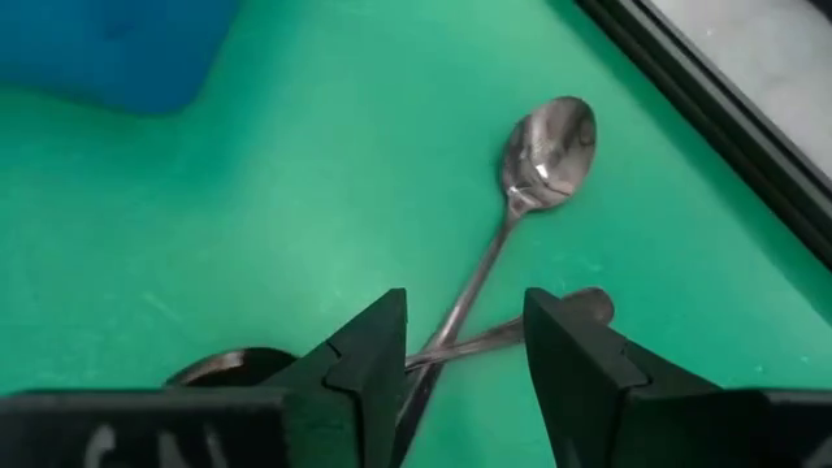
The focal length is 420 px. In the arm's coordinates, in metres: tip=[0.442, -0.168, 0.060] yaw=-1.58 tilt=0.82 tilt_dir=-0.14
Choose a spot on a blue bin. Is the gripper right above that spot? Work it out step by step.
Blue bin: at (113, 52)
Going straight down, the gripper lands at: (427, 351)
Gap right in the image: about -0.123 m
Gap up in the image: about 0.097 m
Image right, in the arm's axes = (cos(yaw), sin(yaw)) = (cos(-1.58), sin(-1.58)) = (-0.009, -1.000)
Image up, in the arm's axes = (-sin(yaw), cos(yaw)) = (1.000, -0.009)
Move = gap right * image right + gap up * image up = -0.123 * (-0.009, -1.000) + 0.097 * (1.000, -0.009) = (0.098, 0.122) m
New position = tip + move = (0.442, -0.168) + (0.098, 0.122) = (0.540, -0.046) m
Length of the move = sqrt(0.098^2 + 0.122^2) = 0.156 m
Lined up (within 0.02 m)? 0.156 >= 0.02, so no
